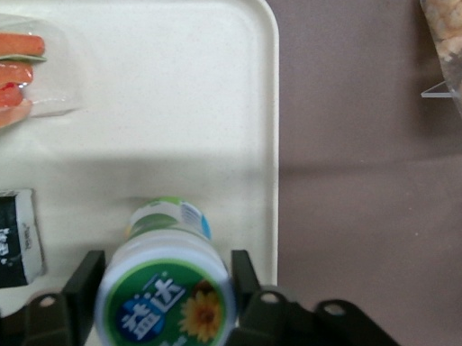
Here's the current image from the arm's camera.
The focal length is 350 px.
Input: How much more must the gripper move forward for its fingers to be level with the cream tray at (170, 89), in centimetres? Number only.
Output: 7.0
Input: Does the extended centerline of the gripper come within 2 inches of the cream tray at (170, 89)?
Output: No.
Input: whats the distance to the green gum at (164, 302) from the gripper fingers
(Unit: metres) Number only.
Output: 0.025
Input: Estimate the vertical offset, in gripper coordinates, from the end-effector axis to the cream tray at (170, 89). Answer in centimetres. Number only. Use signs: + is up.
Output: 7.8
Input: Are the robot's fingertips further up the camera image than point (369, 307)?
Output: Yes.
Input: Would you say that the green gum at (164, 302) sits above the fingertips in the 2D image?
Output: No.
